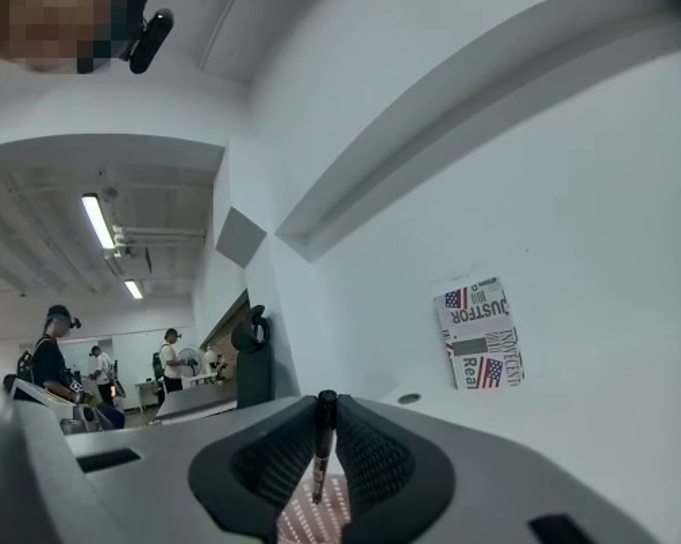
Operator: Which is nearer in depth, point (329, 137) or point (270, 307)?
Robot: point (329, 137)
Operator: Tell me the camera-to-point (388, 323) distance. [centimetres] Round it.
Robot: 65
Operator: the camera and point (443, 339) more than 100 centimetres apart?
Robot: no
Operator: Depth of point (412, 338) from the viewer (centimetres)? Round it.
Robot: 58
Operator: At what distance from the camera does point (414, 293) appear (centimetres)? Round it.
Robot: 59
